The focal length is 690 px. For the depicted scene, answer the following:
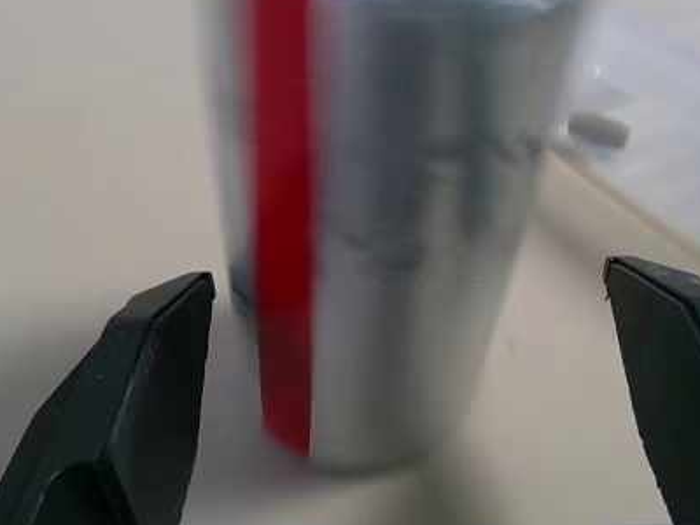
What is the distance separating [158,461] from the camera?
0.302ft

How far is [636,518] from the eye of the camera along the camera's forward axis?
0.142 meters

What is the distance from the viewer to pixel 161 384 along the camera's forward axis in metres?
0.096

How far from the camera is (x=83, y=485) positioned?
0.077 meters

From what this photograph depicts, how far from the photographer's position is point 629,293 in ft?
0.365

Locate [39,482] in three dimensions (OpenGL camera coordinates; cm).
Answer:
(-3.3, -2.3, -7.4)

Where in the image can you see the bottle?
[403, 175]

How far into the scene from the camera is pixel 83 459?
0.076 m

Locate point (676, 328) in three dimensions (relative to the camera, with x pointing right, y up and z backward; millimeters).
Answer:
(46, -9, -95)

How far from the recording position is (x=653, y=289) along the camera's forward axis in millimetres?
103

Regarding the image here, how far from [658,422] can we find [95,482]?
7.7 centimetres

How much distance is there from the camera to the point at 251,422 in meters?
0.154
